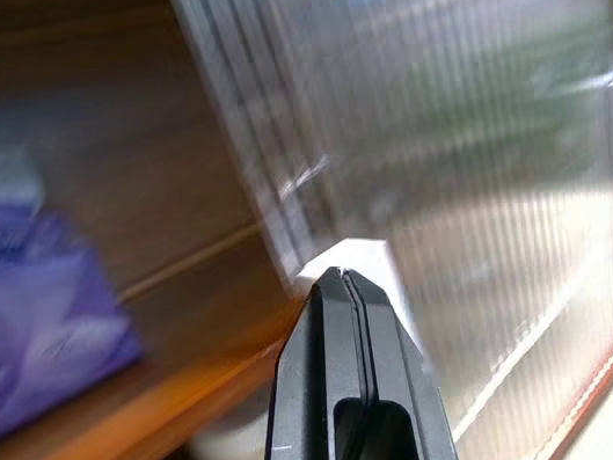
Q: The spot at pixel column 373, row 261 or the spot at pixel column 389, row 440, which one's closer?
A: The spot at pixel column 389, row 440, it seems.
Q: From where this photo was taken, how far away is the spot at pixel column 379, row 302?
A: About 9.2 centimeters from the camera.
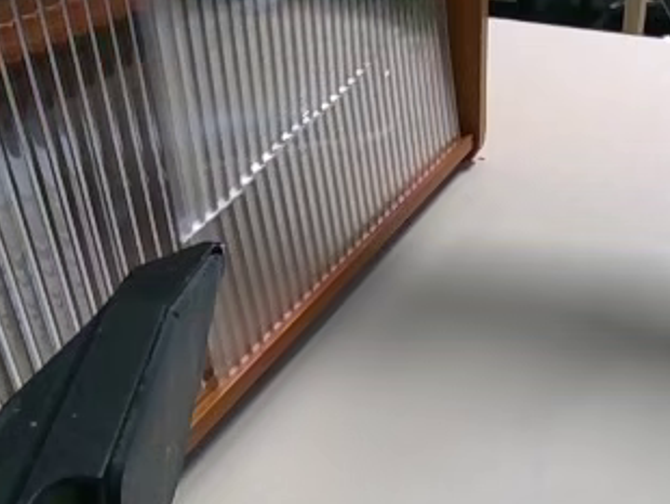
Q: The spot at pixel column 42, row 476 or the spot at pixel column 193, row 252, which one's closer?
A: The spot at pixel column 42, row 476, it seems.
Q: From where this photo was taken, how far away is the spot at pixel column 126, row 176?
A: About 24.7 centimeters from the camera.
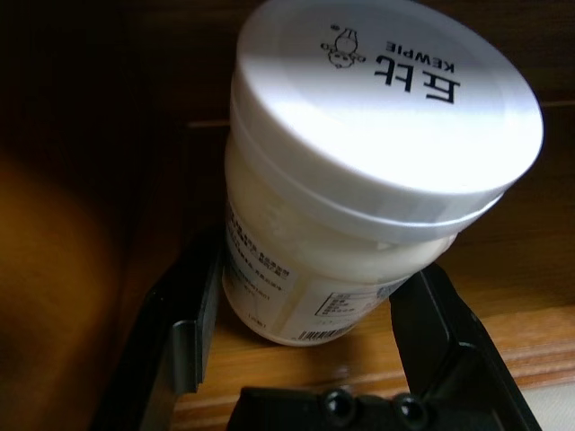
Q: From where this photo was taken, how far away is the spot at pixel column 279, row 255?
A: About 6.9 centimeters from the camera.
